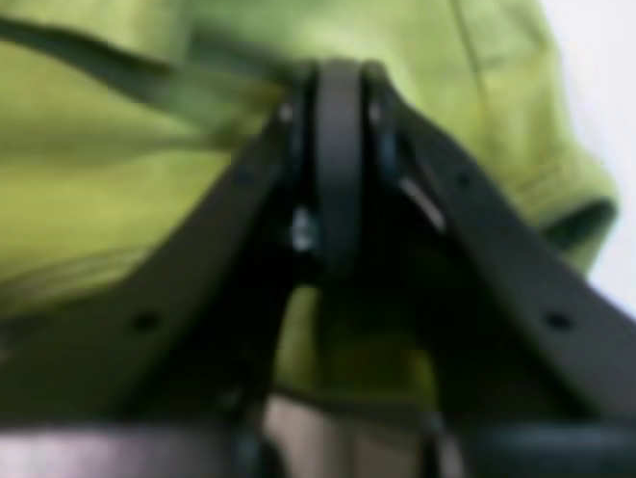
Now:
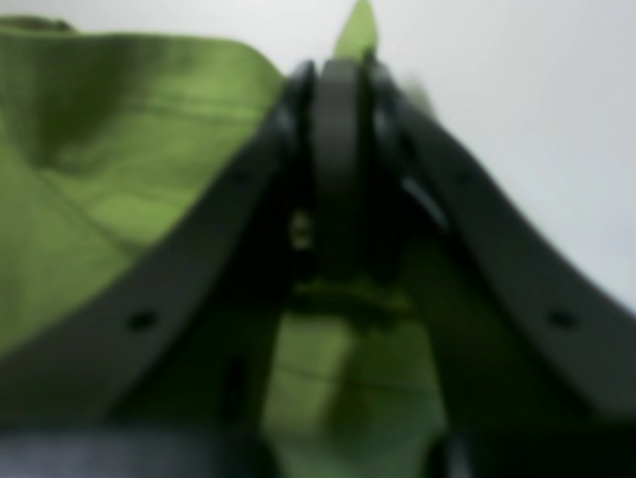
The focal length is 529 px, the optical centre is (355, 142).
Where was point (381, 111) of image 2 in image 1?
on the gripper
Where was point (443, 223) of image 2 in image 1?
on the gripper
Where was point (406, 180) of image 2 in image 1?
on the gripper
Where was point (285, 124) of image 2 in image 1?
on the gripper
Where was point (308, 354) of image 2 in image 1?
out of view
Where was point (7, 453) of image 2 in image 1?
on the gripper
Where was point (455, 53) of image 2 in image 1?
out of view
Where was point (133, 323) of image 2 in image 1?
on the gripper
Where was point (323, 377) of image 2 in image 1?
out of view
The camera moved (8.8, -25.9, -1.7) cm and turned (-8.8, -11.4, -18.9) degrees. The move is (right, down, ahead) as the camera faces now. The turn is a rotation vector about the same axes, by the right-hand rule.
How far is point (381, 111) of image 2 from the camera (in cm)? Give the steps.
Match in image 1: it moves with the camera, so can't triangulate
Depth by eye: about 10.2 cm
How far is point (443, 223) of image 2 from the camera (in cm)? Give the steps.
Match in image 1: it moves with the camera, so can't triangulate
Depth by eye: about 7.8 cm
